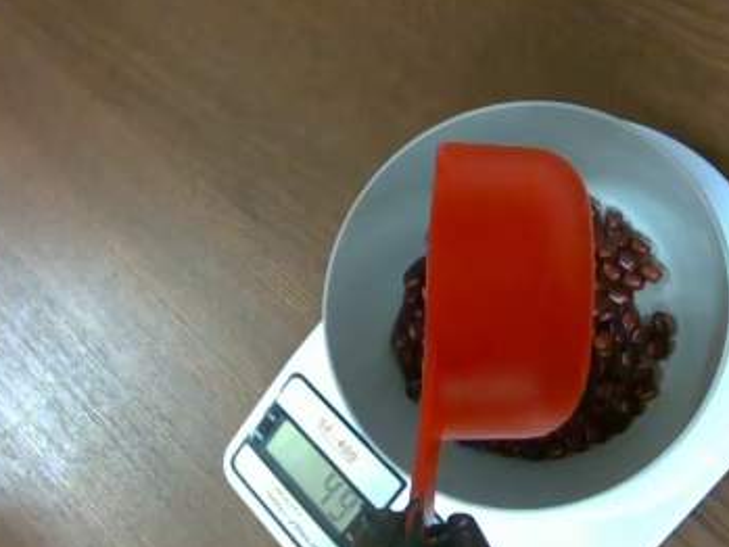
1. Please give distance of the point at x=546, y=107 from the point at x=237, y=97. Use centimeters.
21 cm
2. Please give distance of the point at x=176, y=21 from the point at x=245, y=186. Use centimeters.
11 cm
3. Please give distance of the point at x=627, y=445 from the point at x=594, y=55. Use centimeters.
17 cm
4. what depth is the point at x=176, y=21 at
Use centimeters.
39 cm
